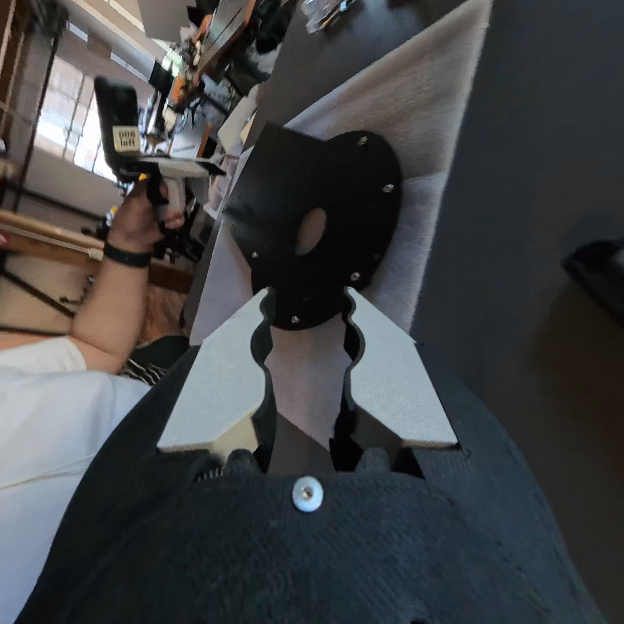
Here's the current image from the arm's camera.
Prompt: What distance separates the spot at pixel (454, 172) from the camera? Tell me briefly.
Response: About 144 mm from the camera.

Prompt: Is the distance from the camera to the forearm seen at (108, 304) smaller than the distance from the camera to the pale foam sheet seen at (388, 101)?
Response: no

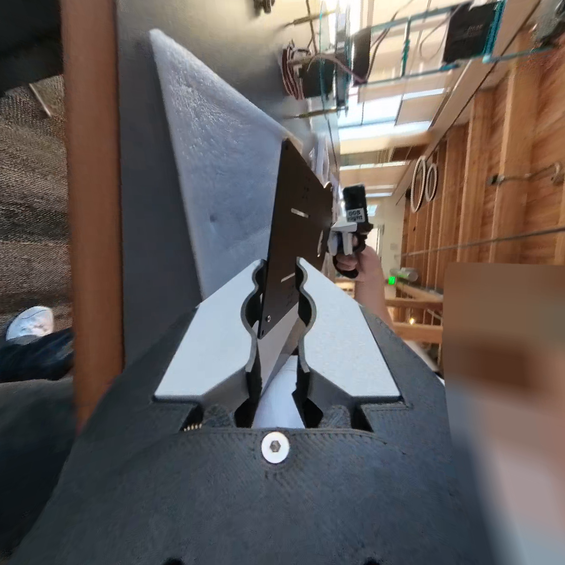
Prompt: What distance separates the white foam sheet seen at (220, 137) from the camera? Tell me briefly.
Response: About 164 mm from the camera.

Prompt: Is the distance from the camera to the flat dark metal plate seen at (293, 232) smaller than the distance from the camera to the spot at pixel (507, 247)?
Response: yes

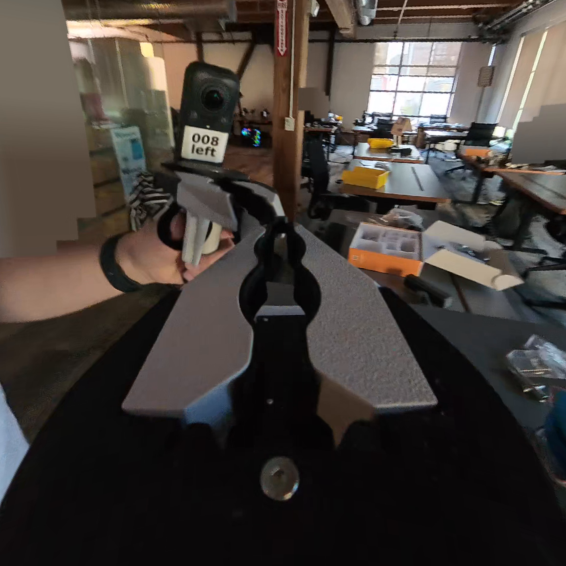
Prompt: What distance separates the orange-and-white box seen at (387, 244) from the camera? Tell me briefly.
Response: About 1429 mm from the camera.

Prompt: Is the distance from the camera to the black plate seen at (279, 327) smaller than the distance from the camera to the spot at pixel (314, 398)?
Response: no

